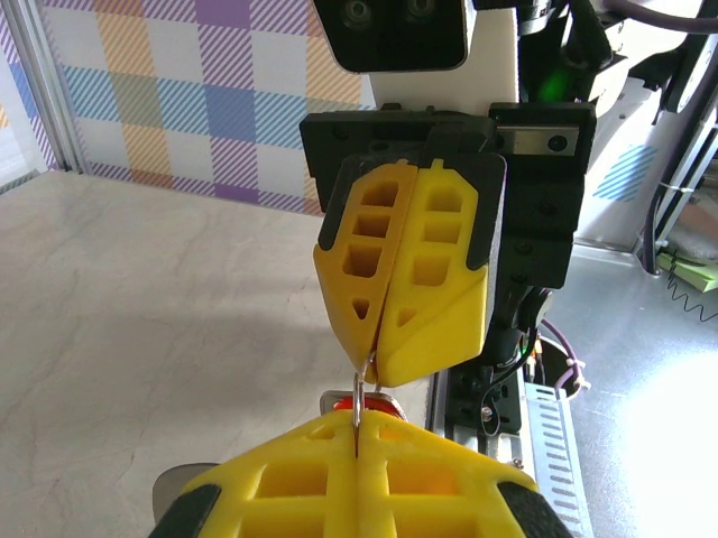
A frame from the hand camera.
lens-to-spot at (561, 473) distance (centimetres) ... 38.3
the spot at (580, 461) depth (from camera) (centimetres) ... 39.4
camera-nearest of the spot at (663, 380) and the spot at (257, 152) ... spot at (663, 380)
